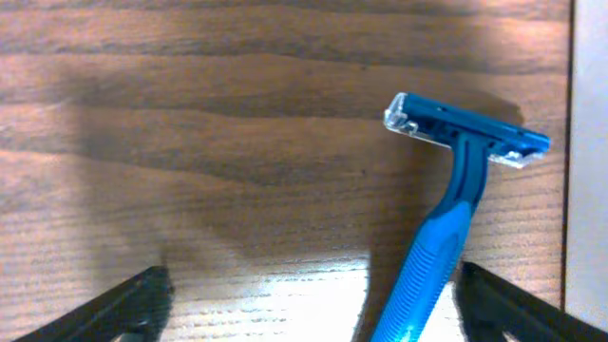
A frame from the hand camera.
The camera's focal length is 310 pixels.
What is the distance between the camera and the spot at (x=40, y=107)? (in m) The z-distance from the camera to the spot at (x=40, y=107) is 0.086 m.
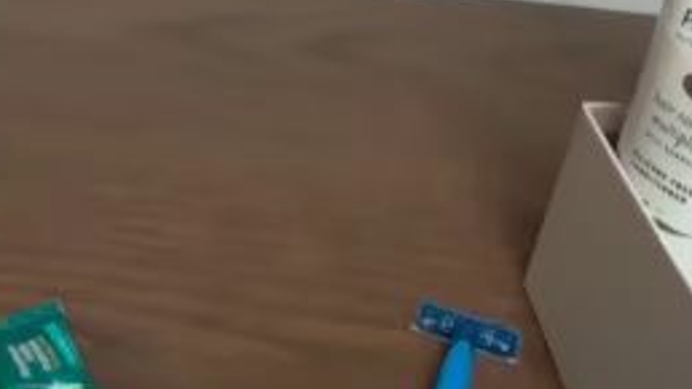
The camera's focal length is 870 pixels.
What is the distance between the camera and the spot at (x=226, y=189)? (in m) The z-distance from the camera to the spot at (x=226, y=189) is 0.399 m.
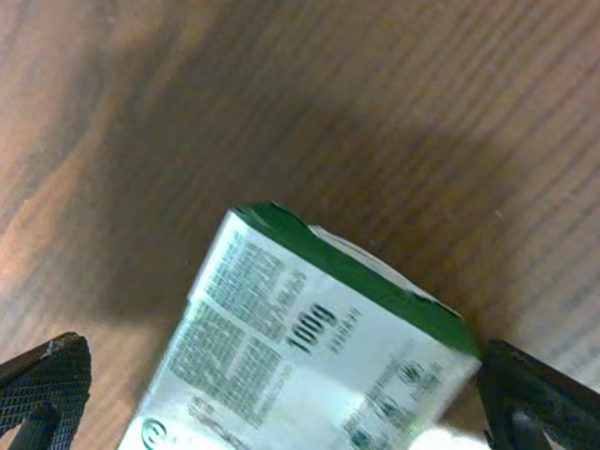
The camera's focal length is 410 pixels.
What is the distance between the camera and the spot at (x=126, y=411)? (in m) The z-distance from the camera to the spot at (x=126, y=411) is 0.127 m.
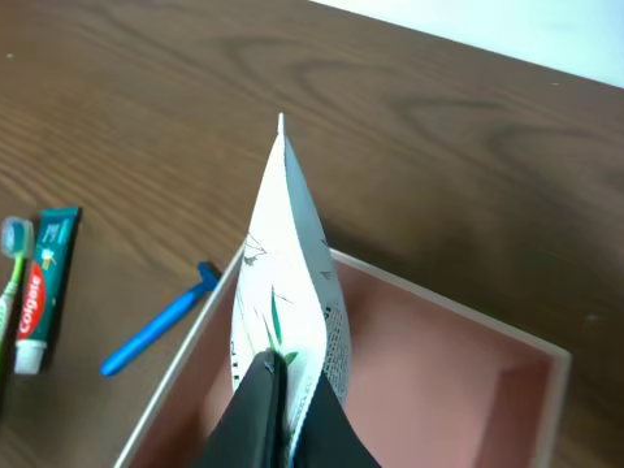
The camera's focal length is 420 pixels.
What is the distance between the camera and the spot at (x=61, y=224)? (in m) The z-distance from the camera to the spot at (x=61, y=224) is 0.356 m.
